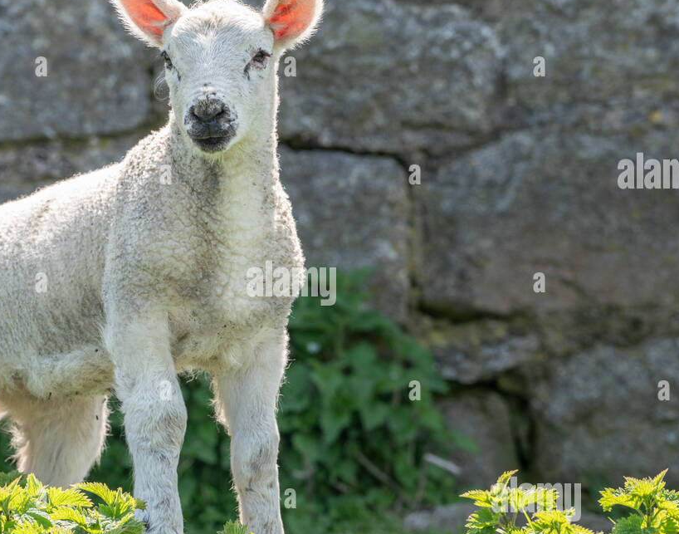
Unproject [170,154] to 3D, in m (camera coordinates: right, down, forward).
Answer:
(-0.56, -0.37, 3.79)

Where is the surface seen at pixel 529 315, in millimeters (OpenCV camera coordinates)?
(1091, 283, 6601)

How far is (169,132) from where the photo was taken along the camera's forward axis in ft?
12.6

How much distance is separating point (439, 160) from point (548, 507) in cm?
353

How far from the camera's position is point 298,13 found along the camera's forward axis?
12.8 ft

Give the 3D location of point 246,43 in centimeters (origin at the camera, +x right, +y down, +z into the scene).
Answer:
(-29, -70, 363)

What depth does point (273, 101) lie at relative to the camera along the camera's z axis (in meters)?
3.83

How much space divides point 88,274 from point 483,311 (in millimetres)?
3188

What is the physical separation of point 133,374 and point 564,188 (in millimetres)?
3634

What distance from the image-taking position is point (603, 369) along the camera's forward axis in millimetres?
6537

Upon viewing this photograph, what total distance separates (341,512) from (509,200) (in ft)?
6.58

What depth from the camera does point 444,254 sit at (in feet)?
21.7

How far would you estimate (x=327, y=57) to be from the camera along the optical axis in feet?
21.6

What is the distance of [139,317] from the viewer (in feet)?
11.6

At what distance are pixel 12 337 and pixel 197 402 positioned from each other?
7.08 ft

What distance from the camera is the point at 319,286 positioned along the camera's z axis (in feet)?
20.6

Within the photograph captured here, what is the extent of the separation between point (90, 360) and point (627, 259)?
3.59m

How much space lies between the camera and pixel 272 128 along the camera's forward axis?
3.81 meters
